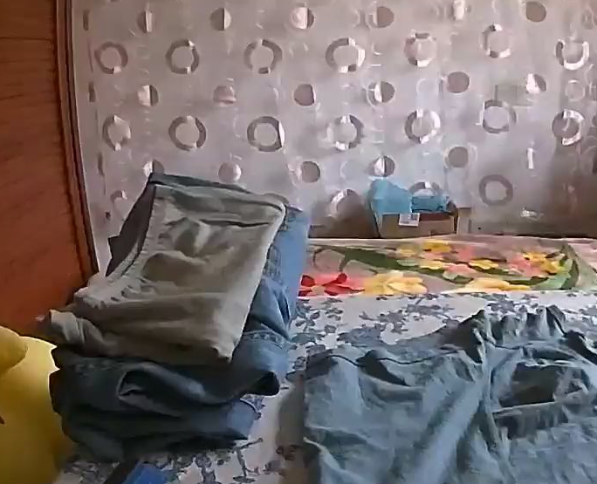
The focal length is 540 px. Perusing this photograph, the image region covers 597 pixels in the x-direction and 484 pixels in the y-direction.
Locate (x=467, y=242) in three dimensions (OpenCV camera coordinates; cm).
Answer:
(49.7, -0.3, 155.1)

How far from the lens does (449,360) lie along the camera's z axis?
44.7 centimetres

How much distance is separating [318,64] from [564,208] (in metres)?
1.21

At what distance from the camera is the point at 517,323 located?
19.70 inches

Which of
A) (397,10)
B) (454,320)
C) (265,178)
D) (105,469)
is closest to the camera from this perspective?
(105,469)

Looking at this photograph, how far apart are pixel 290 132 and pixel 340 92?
0.26m

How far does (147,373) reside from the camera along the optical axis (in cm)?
35.0

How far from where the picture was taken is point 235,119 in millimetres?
2158

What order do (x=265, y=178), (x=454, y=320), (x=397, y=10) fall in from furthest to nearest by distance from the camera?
(x=265, y=178)
(x=397, y=10)
(x=454, y=320)

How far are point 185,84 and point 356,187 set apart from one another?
32.70 inches

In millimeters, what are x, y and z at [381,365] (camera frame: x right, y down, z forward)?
(71, 106, 452)

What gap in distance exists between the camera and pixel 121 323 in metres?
0.37

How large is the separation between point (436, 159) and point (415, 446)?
6.402 ft

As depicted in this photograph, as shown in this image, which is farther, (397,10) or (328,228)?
(328,228)

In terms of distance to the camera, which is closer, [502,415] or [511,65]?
[502,415]

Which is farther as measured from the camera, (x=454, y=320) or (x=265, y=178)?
(x=265, y=178)

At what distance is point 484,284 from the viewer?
126.4 cm

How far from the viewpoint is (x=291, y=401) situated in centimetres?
42.5

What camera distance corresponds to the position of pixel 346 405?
0.40 meters

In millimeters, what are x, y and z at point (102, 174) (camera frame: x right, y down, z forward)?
(-859, -308, 2250)

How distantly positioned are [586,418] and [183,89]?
2.05m

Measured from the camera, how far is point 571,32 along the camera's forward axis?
1.95 m

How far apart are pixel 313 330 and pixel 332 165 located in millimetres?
1715
